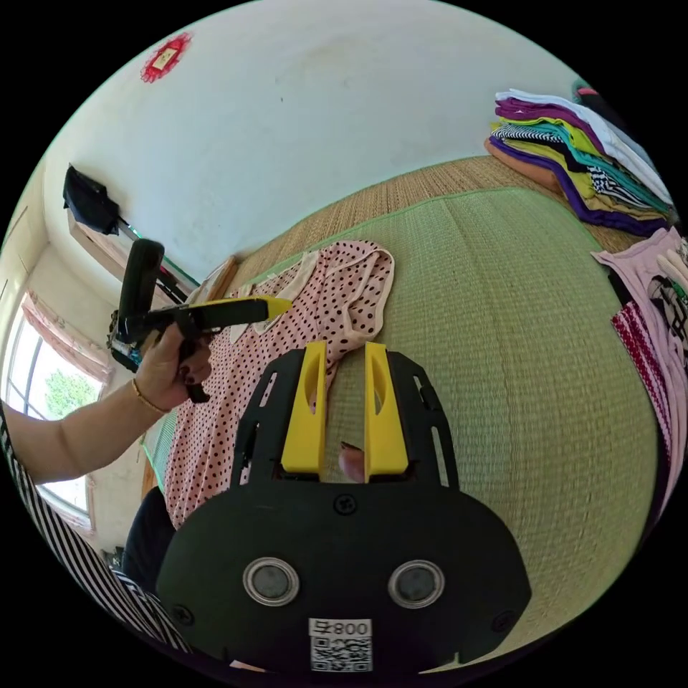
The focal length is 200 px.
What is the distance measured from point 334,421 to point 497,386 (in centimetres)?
15.9

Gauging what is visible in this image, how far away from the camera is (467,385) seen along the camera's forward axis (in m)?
0.150

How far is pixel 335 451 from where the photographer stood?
0.186 meters

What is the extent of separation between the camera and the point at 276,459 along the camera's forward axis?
0.059 meters

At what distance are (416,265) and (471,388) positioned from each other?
0.180 meters

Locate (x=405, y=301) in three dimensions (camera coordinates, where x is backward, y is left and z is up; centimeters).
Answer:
(-23.0, -7.3, 5.7)

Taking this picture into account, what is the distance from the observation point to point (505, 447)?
0.361ft

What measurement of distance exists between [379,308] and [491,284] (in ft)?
0.441

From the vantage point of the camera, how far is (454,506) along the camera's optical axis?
0.041 meters

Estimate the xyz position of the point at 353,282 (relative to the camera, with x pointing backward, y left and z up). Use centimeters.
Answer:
(-29.5, -1.2, 10.1)

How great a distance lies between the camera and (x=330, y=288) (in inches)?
12.55

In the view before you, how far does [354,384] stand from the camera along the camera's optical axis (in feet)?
0.698

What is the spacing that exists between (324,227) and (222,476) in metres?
0.599

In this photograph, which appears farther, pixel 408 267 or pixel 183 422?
pixel 183 422

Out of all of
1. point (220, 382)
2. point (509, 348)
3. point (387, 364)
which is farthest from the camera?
point (220, 382)

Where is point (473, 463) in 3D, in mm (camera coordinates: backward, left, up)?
(-118, -97, -86)

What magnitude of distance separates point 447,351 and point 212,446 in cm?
37.4

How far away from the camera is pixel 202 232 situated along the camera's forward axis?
0.698 meters

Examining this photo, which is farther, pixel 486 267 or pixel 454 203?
pixel 454 203

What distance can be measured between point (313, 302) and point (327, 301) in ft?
0.089

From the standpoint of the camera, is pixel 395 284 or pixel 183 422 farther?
pixel 183 422

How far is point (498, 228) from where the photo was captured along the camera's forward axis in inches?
7.86

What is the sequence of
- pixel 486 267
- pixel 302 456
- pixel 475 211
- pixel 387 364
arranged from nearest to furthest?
pixel 302 456 → pixel 387 364 → pixel 486 267 → pixel 475 211
